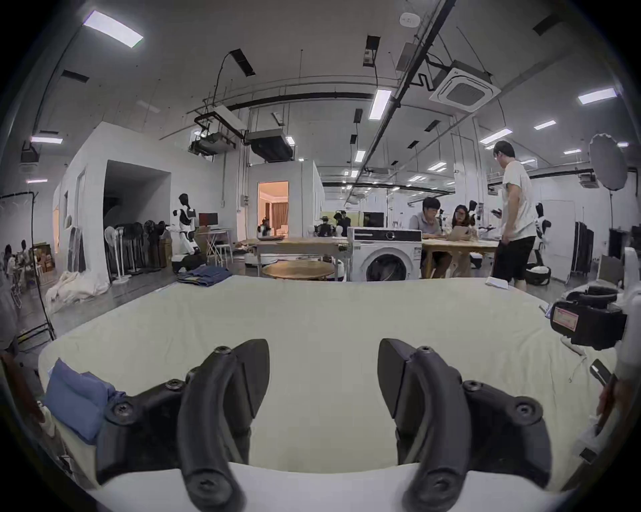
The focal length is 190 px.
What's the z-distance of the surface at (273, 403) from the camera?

Maybe 264 millimeters.

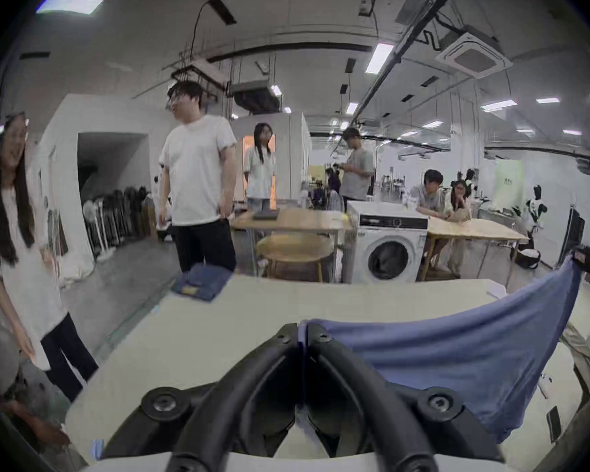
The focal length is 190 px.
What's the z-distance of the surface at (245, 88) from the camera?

Maybe 3846 millimeters.

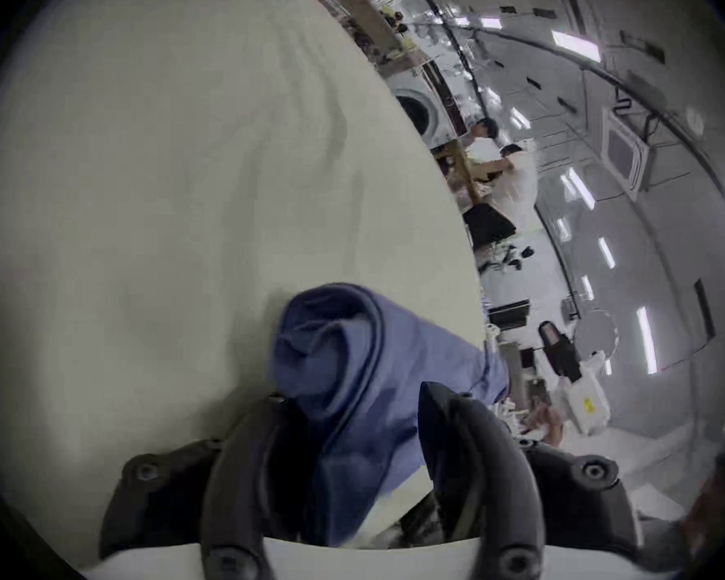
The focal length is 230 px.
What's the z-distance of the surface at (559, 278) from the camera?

Maybe 5323 millimeters.

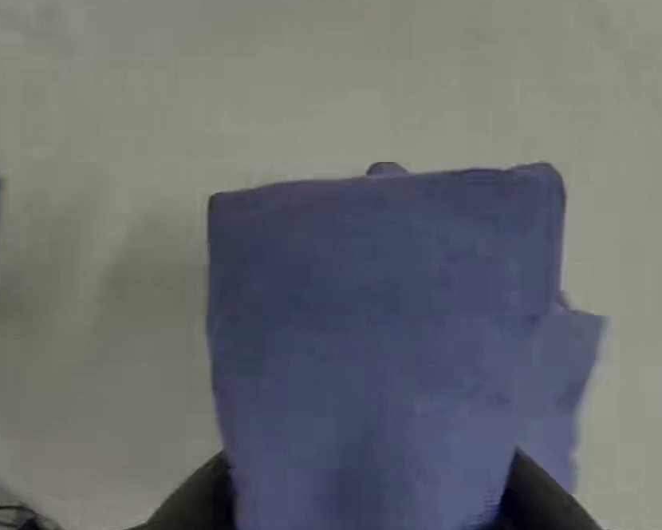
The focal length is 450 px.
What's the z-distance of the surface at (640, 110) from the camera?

Maybe 289 millimeters.

